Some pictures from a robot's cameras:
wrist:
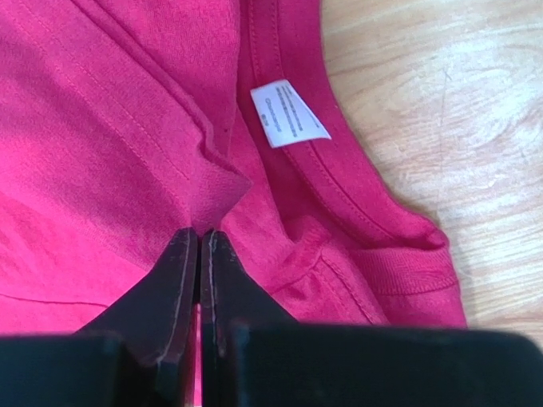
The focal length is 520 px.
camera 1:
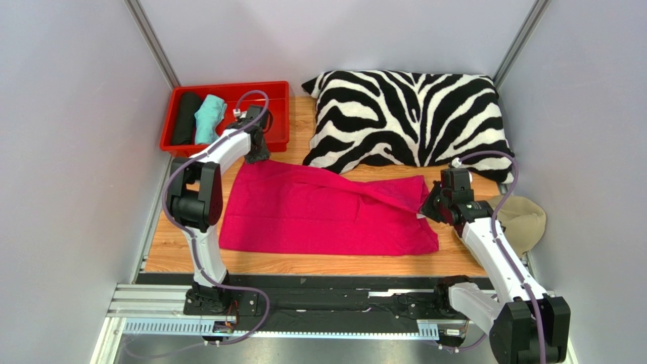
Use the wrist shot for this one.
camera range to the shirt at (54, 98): 21 cm.
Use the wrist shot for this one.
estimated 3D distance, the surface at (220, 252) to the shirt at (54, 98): 13 cm.
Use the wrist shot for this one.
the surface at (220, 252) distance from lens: 12 cm.
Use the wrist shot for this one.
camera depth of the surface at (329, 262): 21 cm.
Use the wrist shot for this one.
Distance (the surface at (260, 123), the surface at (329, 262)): 6 cm.
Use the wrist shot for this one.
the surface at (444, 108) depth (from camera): 20 cm.
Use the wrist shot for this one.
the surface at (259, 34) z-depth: 20 cm.
